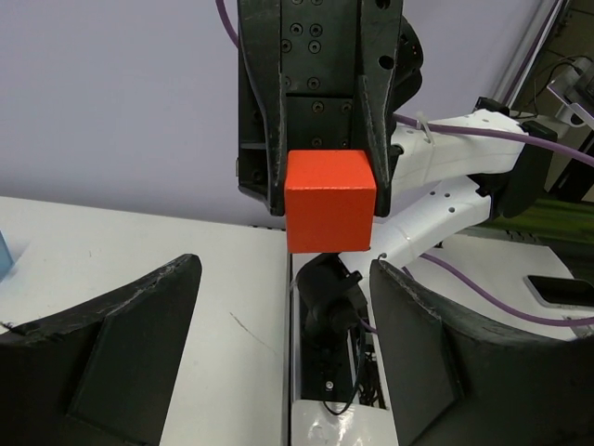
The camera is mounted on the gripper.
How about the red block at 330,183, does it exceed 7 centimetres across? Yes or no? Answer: no
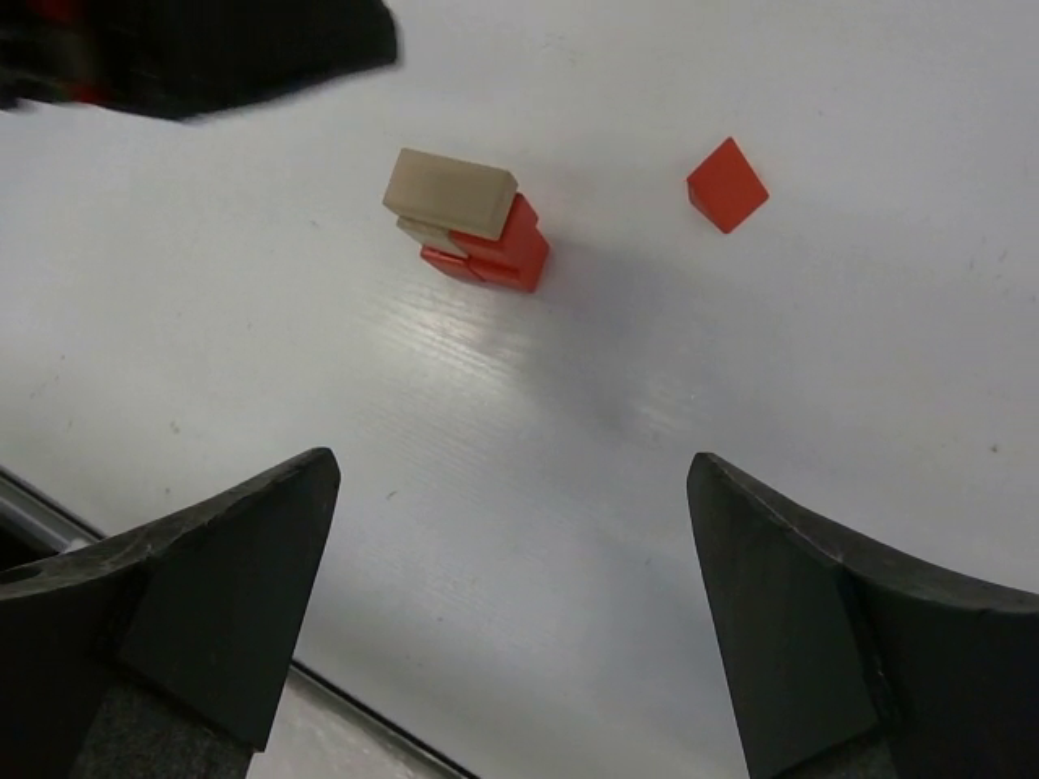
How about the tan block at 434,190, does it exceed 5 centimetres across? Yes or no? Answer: no
